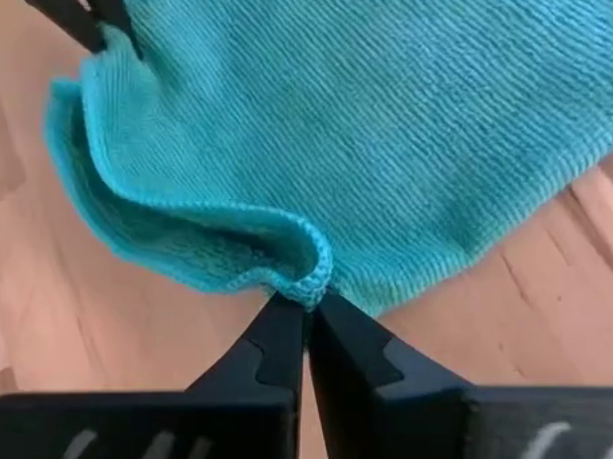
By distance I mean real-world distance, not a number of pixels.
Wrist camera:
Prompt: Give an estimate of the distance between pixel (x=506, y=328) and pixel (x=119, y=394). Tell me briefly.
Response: 119 mm or so.

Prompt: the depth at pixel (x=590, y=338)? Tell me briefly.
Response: Estimated at 123 mm.

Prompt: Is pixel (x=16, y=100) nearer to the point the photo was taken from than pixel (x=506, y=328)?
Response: no

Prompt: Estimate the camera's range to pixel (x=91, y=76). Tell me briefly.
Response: Estimated at 144 mm.

